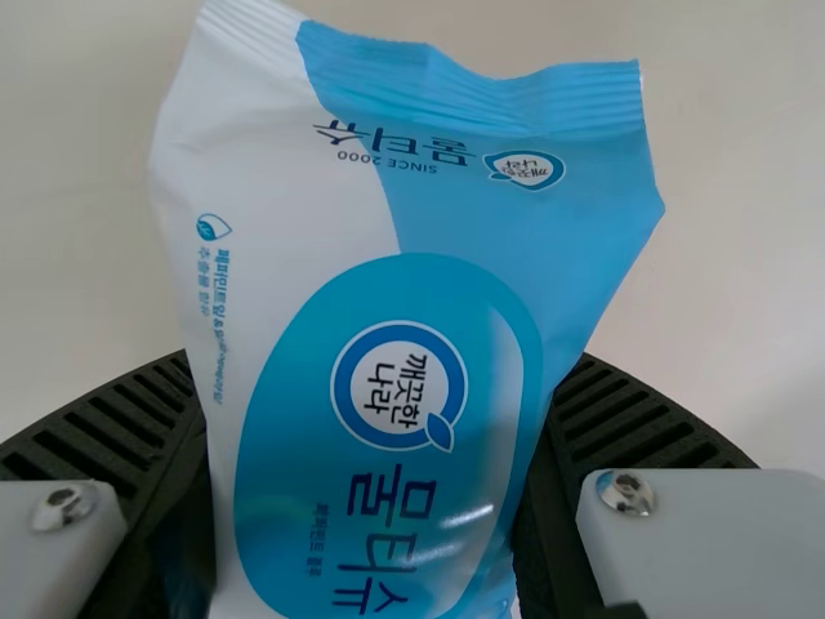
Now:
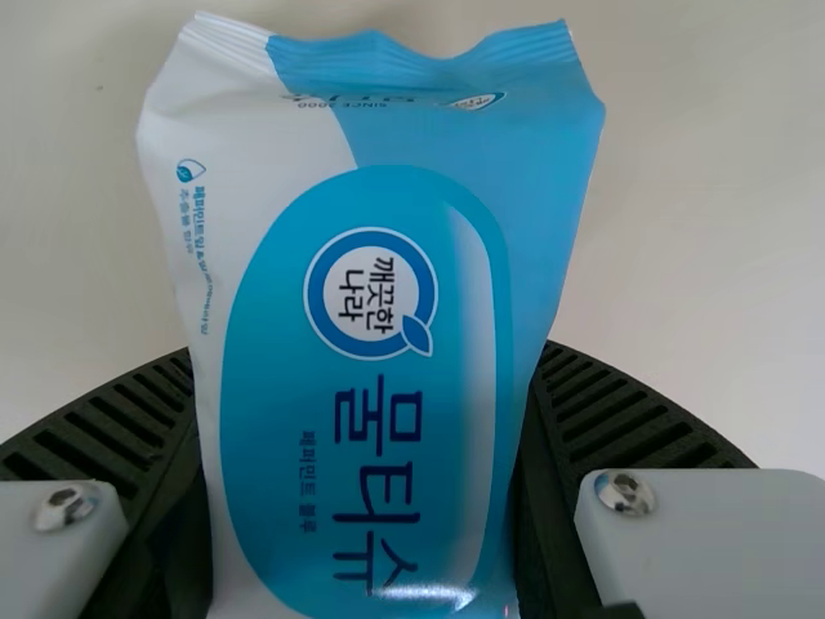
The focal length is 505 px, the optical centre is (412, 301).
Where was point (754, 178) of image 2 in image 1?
[744, 65]
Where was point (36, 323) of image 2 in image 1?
[158, 268]
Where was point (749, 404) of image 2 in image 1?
[770, 266]
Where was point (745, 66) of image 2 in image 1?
out of view
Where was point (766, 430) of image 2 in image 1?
[788, 288]
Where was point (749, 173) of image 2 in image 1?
[739, 61]
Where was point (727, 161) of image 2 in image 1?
[718, 54]
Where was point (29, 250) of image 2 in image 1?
[146, 208]
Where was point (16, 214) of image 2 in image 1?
[133, 179]
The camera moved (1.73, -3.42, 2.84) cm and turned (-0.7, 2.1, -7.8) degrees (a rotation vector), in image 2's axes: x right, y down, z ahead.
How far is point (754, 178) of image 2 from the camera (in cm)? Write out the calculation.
Same point in image 1: (744, 65)
Lens distortion: small
Without the rotation = (744, 65) rotated by (0.7, -2.1, 7.8) degrees = (748, 108)
Parallax in y = 108 - 178 = -70 px
Pixels from centre = 108 - 301 = -193 px
Depth = (focal length * move down - pixels from centre * move ahead) / parallax = (505 * (-3.42) - (-193) * 2.84) / (-70) = (-1727.1 - (-548.12)) / (-70) = -1178.98 / (-70) = 16.8 cm
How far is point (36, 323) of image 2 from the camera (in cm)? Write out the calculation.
Same point in image 1: (158, 268)
Lens distortion: small
Without the rotation = (158, 268) rotated by (0.7, -2.1, 7.8) degrees = (142, 225)
Parallax in x = 142 - 36 = 106 px
Pixels from centre = 142 - 412 = -270 px
Depth = (focal length * move right - pixels from centre * move ahead) / parallax = (505 * 1.73 - (-270) * 2.84) / 106 = (873.65 - (-766.8)) / 106 = 1640.45 / 106 = 15.5 cm
